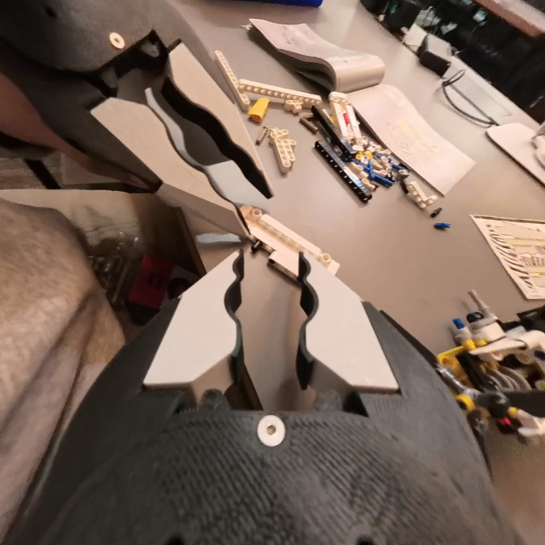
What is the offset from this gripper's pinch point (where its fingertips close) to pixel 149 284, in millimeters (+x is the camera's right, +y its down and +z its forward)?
(-132, 27, 92)

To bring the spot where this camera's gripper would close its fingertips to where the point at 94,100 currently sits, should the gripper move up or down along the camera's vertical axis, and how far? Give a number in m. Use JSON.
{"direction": "up", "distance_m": 0.066}

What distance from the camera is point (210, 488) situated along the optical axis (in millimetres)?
42

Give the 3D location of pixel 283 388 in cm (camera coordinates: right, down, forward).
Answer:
(0.6, 6.8, 13.3)

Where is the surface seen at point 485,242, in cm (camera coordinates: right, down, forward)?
(23.0, -3.2, 24.7)

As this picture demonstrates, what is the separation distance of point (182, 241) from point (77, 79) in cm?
13.6

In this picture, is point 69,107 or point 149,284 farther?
point 149,284

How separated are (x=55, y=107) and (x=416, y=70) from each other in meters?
0.607

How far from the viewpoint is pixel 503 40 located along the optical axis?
121.7 centimetres

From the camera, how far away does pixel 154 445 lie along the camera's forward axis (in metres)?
0.047

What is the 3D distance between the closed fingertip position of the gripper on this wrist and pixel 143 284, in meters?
0.165

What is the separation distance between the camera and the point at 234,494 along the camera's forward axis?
0.041 m

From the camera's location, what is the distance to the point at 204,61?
0.137 m

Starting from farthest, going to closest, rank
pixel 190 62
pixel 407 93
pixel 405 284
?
pixel 407 93
pixel 405 284
pixel 190 62

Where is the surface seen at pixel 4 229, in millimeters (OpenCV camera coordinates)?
(-151, -24, 129)

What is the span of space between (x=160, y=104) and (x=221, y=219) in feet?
0.293

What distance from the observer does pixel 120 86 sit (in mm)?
126

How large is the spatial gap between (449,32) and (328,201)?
2246 mm

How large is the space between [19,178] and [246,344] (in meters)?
1.300

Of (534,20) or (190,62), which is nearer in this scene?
(190,62)

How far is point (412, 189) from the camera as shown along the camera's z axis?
0.245 metres

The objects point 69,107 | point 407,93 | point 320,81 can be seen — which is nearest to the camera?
point 69,107

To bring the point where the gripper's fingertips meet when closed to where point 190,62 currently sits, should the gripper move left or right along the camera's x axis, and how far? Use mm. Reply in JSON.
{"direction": "left", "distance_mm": 47}

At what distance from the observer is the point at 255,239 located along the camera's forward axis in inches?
6.81

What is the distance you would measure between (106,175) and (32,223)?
0.178ft

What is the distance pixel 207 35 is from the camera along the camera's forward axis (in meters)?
0.303
